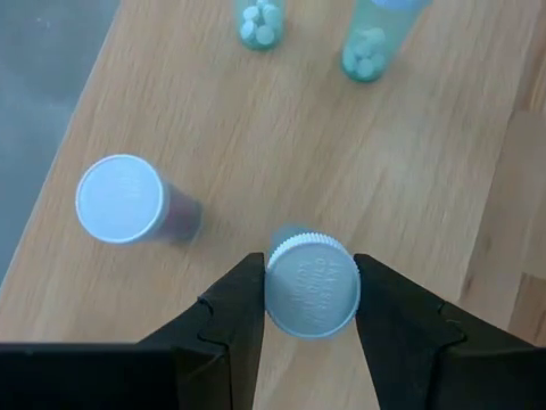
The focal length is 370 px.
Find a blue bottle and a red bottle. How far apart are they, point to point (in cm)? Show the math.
Blue bottle: at (312, 283), depth ≈ 9.3 cm
Red bottle: at (125, 203), depth ≈ 10.7 cm
Difference in the image plane ≈ 5.7 cm
Depth difference = 10.7 - 9.3 = 1.4 cm
Total distance = √(difference in the image plane² + depth difference²) = √(5.7² + 1.4²) = 5.9 cm
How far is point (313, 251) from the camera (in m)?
0.093
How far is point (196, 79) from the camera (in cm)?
17.4
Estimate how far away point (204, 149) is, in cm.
17.0
